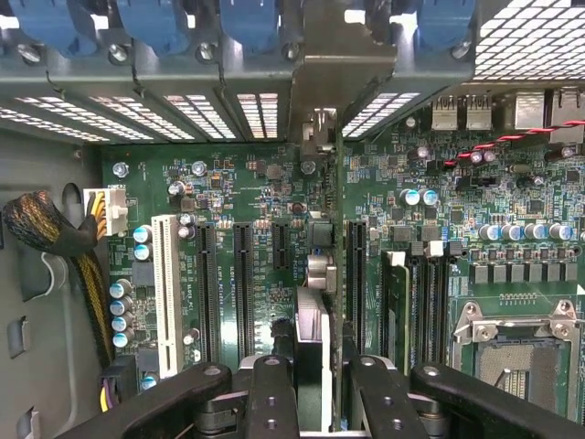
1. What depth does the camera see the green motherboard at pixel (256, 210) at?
0.196 m.
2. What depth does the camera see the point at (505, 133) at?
0.181 m.
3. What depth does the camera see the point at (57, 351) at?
0.162 m.
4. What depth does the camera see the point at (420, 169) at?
0.198 m.
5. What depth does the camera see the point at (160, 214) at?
0.194 m.
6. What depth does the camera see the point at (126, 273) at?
0.196 m.
